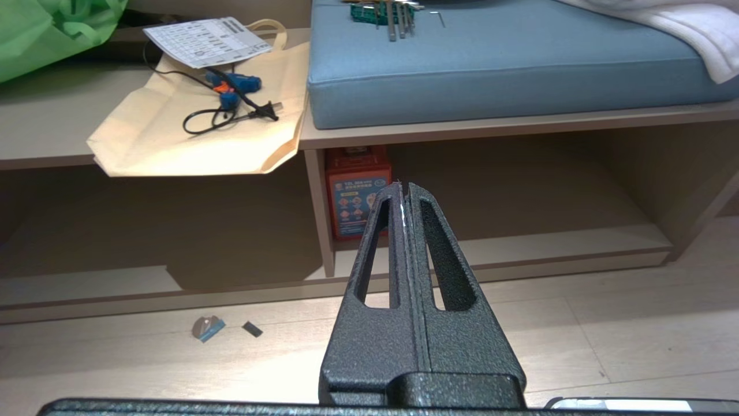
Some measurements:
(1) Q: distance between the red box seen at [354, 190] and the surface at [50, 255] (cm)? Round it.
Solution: 73cm
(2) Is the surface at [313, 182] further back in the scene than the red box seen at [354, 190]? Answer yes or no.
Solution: no
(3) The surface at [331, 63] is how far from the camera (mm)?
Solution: 554mm
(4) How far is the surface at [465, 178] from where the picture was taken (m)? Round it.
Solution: 1.04m
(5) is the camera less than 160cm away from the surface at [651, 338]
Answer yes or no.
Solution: yes
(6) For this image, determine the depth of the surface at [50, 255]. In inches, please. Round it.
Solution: 34in
